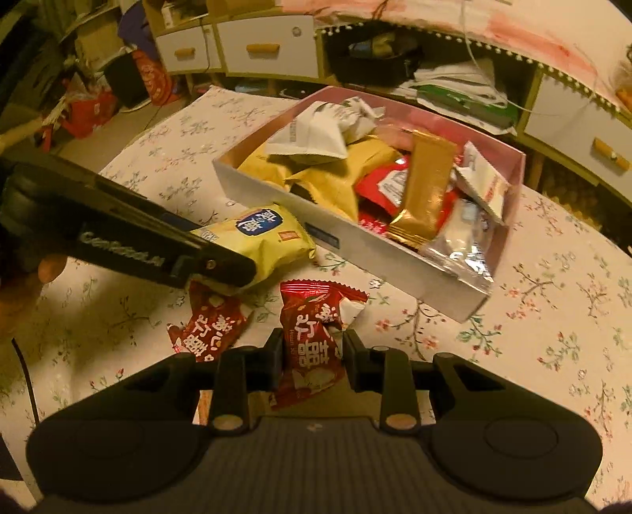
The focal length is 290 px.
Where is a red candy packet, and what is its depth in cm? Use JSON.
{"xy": [312, 339], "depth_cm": 12.6}
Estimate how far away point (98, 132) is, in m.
1.175
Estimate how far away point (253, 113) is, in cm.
37.1
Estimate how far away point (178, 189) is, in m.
0.289
